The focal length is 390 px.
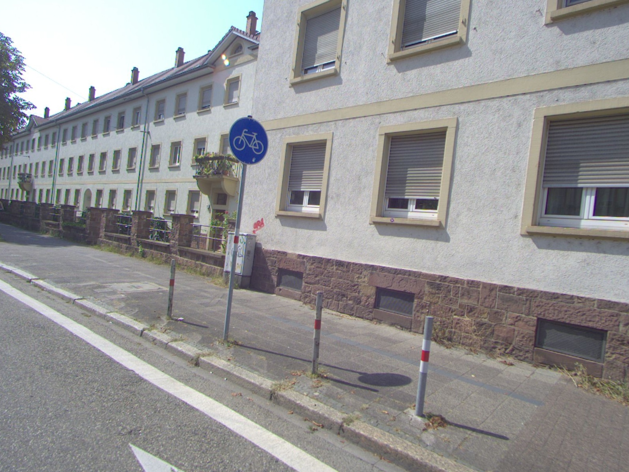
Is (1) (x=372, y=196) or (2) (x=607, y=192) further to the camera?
(1) (x=372, y=196)

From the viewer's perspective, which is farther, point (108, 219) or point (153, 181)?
point (153, 181)

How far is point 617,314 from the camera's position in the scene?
16.0ft

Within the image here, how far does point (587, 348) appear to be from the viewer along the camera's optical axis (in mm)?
5130

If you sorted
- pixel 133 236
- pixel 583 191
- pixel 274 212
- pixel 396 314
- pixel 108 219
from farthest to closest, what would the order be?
pixel 108 219, pixel 133 236, pixel 274 212, pixel 396 314, pixel 583 191

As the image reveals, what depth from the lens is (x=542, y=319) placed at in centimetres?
545

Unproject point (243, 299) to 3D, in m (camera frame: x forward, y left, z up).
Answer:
(8.19, 1.50, -1.30)

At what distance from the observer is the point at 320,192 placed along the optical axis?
8981mm

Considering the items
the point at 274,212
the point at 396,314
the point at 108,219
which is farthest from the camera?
the point at 108,219

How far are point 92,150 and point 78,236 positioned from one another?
19.8 meters

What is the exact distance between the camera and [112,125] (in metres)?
31.8

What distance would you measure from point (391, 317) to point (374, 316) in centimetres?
34

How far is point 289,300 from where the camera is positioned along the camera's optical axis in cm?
849

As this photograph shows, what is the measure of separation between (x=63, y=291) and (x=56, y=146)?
41582 mm

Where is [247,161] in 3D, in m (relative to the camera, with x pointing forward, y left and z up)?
(5.19, 0.89, 0.95)

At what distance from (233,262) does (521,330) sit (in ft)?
21.1

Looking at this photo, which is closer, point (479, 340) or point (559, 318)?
point (559, 318)

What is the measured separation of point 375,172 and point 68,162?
1579 inches

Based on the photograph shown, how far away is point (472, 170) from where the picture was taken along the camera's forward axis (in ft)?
20.6

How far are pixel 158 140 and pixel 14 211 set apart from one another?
36.0 feet

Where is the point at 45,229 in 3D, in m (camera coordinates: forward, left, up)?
(21.00, 14.49, 0.32)

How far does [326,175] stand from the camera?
8.28 metres

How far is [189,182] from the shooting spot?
916 inches
